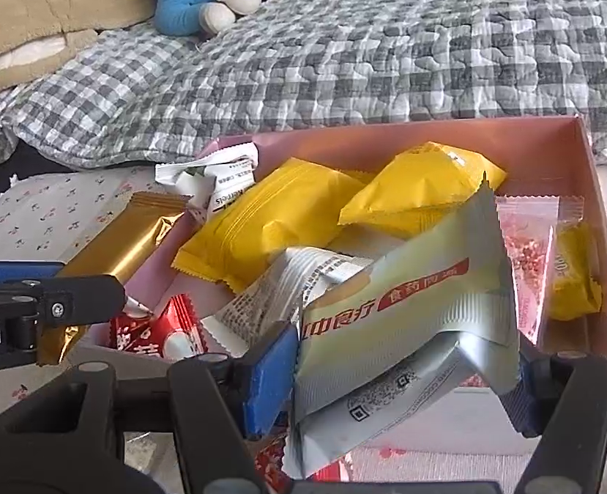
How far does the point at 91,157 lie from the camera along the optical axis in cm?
51.4

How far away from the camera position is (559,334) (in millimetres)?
222

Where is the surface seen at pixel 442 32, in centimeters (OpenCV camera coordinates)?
(10.4, -16.4, 38.6)

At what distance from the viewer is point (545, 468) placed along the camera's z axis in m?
0.059

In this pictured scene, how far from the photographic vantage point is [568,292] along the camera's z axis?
0.694ft

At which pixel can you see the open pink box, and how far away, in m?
(594, 221), 0.225 m

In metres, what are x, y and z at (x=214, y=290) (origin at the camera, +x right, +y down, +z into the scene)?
(-0.052, 0.026, 0.319)

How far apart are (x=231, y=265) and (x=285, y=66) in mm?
225

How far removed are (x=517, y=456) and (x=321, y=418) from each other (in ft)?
0.366

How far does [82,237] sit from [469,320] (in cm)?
38.4

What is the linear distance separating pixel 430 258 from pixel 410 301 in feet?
0.047

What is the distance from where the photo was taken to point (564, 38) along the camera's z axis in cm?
32.7

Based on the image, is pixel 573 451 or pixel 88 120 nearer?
pixel 573 451

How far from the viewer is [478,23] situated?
1.225ft

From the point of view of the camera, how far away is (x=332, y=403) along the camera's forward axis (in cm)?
11.9

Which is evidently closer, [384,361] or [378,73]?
[384,361]

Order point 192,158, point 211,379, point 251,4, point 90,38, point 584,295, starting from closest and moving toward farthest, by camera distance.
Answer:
point 211,379 < point 584,295 < point 192,158 < point 251,4 < point 90,38

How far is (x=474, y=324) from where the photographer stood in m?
0.110
